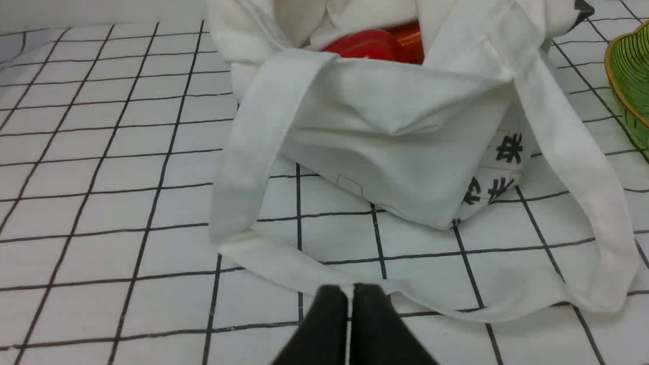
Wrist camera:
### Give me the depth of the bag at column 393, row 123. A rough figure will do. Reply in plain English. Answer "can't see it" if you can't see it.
0.25 metres.

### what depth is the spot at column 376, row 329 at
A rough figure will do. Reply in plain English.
It's about 0.09 metres away.

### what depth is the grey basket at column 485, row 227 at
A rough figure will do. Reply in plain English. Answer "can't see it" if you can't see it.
can't see it

